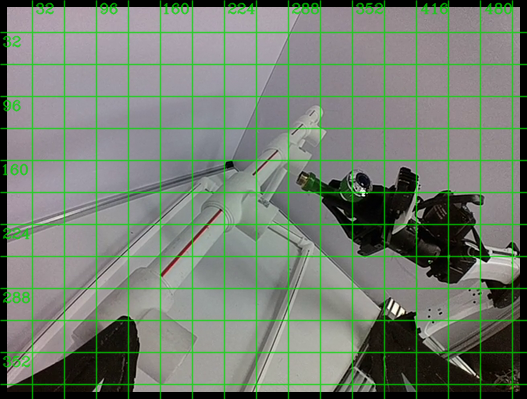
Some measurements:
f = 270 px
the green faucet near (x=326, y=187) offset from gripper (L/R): 95 mm right
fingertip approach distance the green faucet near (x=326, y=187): 277 mm
